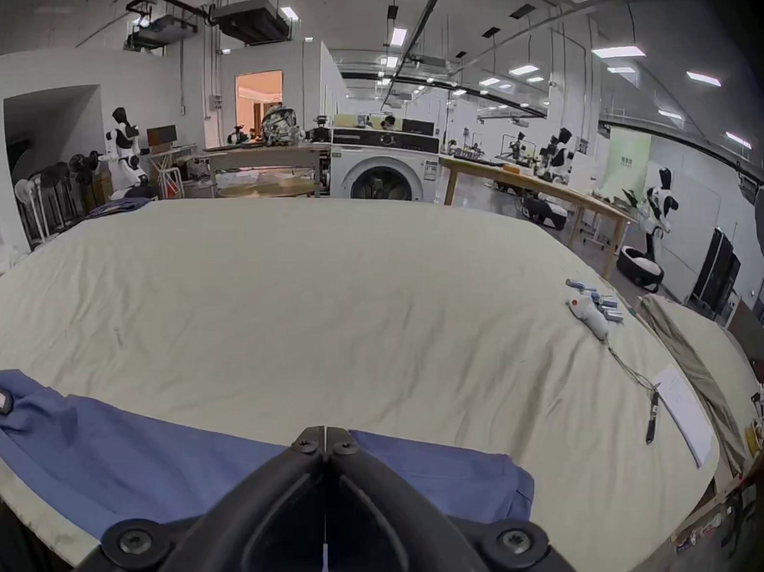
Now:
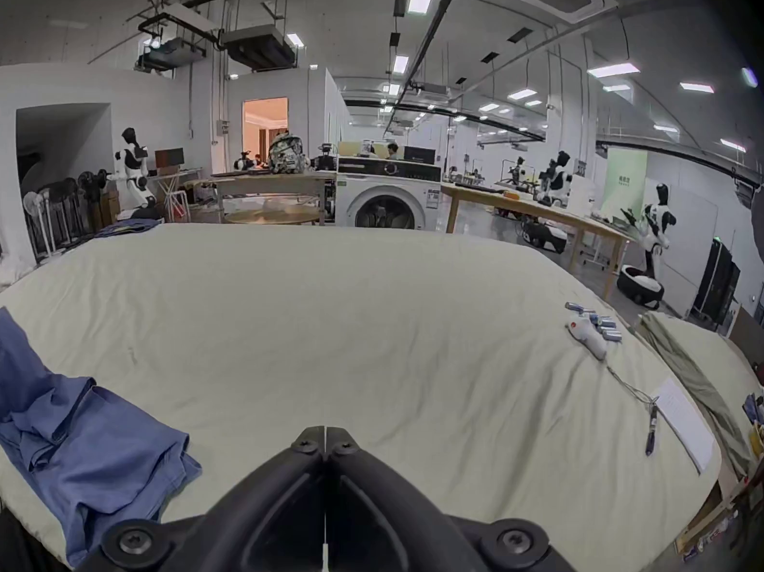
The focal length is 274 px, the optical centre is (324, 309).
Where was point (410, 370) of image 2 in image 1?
[404, 345]
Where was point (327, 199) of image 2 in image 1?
[323, 172]
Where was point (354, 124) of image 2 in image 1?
[351, 97]
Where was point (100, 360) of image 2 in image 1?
[87, 343]
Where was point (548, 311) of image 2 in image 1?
[548, 287]
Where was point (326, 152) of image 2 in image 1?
[321, 124]
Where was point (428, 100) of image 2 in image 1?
[427, 73]
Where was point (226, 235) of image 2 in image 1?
[217, 209]
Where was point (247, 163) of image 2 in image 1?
[241, 137]
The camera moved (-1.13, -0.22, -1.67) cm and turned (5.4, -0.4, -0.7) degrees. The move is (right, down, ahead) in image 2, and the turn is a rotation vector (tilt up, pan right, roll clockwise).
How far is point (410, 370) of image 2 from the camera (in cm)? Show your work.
In image 1: (404, 345)
Lens distortion: small
Without the rotation = (404, 345) rotated by (-5.4, 0.4, 0.7) degrees = (407, 373)
Shift in x = 407 - 410 = -3 px, too small to triangulate
Estimated depth: about 36.5 cm
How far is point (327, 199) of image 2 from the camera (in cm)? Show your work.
In image 1: (323, 172)
Lens distortion: too large to triangulate
Estimated depth: about 173.3 cm
